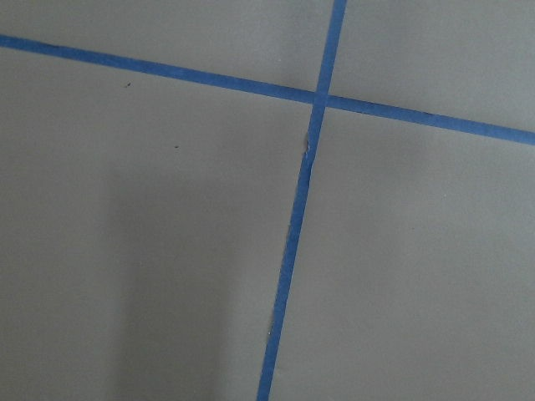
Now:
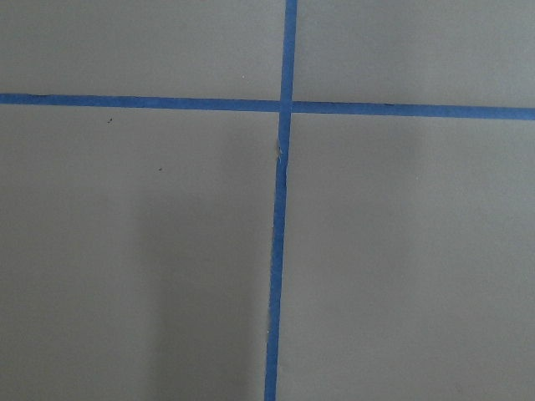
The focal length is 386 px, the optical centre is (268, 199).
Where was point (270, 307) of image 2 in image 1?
[275, 308]
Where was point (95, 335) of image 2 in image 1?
[83, 314]
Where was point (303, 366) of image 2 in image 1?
[301, 371]
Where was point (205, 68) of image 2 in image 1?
[240, 44]
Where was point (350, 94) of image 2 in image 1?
[390, 97]
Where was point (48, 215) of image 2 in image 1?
[46, 179]
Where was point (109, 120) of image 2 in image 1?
[127, 85]
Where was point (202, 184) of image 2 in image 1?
[220, 169]
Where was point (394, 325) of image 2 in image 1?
[400, 341]
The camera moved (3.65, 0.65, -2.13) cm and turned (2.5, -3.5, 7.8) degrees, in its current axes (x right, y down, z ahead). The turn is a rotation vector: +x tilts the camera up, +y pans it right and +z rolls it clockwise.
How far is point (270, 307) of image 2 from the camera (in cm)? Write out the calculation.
Same point in image 1: (275, 308)
Lens distortion: small
Corrected for the turn = (275, 308) rotated by (-2.5, 3.5, -7.8) degrees = (315, 323)
Disparity in x = 315 − 270 = 45 px
Pixels from centre = 315 − 268 = 47 px
Depth = (focal length × move right − pixels from centre × move ahead) ÷ disparity = (386 × 3.65 − 47 × (-2.13)) ÷ 45 = (1408.9 − (-100.11)) ÷ 45 = 1509.01 ÷ 45 = 33.5 cm
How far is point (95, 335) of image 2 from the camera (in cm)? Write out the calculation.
Same point in image 1: (83, 314)
Lens distortion: small
Corrected for the turn = (83, 314) rotated by (-2.5, 3.5, -7.8) degrees = (127, 352)
Disparity in x = 127 − 95 = 32 px
Pixels from centre = 127 − 268 = -141 px
Depth = (focal length × move right − pixels from centre × move ahead) ÷ disparity = (386 × 3.65 − (-141) × (-2.13)) ÷ 32 = (1408.9 − 300.33) ÷ 32 = 1108.57 ÷ 32 = 34.6 cm
